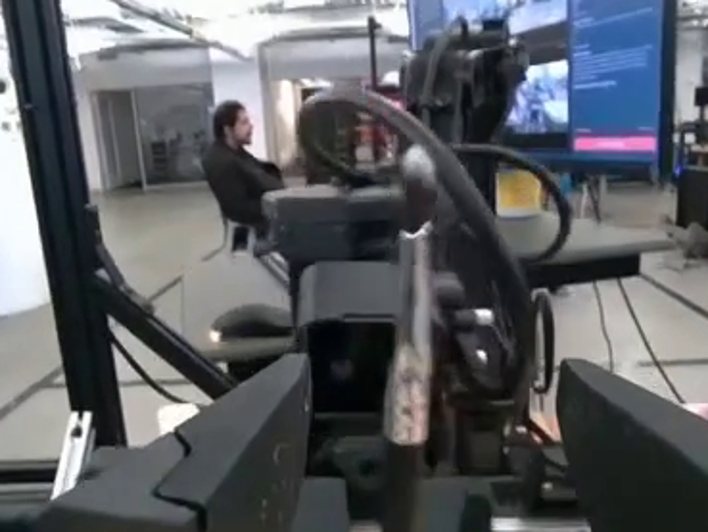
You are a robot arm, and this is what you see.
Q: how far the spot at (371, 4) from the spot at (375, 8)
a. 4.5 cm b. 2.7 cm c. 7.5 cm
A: a
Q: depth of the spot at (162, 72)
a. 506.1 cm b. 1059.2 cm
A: a
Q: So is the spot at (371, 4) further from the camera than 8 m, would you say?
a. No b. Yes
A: a
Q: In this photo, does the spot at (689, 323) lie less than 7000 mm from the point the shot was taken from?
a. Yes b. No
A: a
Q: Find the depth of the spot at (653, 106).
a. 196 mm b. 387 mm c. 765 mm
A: c
